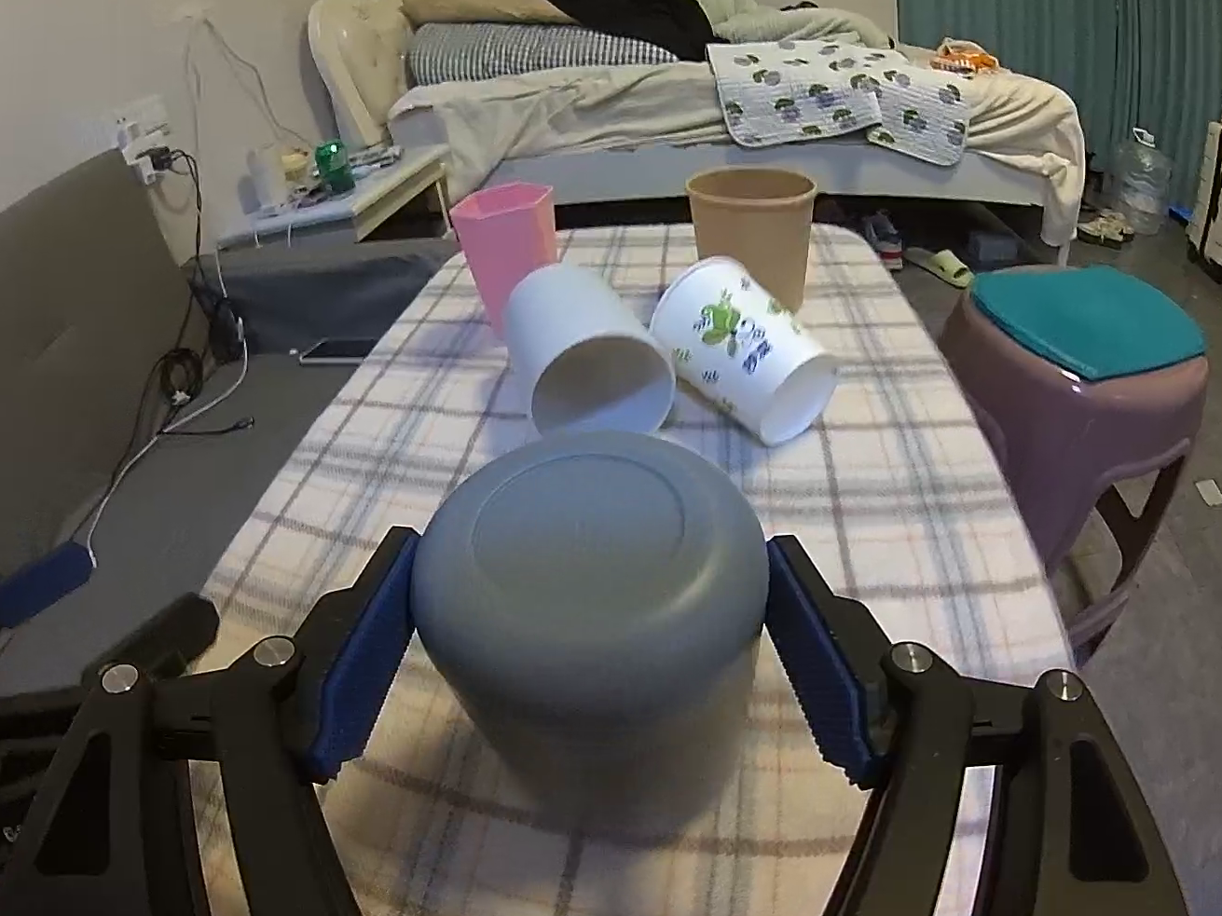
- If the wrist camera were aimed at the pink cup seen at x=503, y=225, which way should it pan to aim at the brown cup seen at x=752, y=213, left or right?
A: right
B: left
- A: right
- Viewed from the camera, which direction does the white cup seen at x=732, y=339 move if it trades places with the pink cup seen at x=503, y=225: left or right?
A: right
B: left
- B: left
